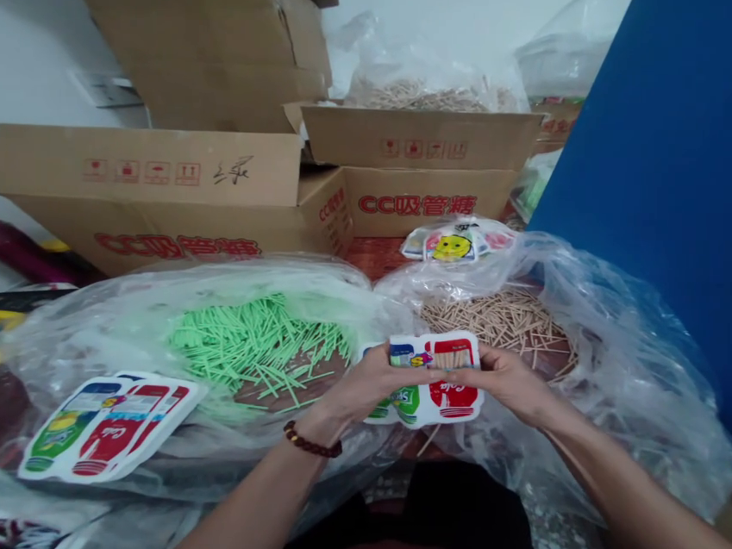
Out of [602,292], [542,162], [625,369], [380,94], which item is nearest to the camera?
[625,369]

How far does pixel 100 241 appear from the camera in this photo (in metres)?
0.563

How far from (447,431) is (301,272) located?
1.206 ft

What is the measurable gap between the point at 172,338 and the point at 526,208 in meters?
0.846

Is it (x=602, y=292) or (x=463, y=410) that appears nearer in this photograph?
(x=463, y=410)

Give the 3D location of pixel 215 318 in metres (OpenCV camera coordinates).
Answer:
(-0.260, 0.102, 0.516)

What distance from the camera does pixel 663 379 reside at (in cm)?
30.2

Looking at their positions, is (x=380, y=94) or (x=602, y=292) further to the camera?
(x=380, y=94)

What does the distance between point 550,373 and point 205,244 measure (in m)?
0.656

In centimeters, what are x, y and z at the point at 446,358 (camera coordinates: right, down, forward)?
(8.7, 12.0, 28.1)

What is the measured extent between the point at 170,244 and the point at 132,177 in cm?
14.5

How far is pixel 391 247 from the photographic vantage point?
0.758m

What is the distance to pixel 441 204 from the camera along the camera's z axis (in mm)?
683

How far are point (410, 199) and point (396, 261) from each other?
0.211 m

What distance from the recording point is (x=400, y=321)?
0.422 m

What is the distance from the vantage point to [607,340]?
0.378 m

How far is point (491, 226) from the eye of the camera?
60.8cm

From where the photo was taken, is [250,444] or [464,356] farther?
[250,444]

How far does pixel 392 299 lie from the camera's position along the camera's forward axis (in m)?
0.432

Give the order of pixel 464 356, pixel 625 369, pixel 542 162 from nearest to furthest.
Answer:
1. pixel 464 356
2. pixel 625 369
3. pixel 542 162

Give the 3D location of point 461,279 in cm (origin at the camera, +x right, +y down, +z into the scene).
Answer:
(17.9, 1.2, 48.6)

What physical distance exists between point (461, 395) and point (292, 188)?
0.427 m

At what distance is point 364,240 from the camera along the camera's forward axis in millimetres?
802
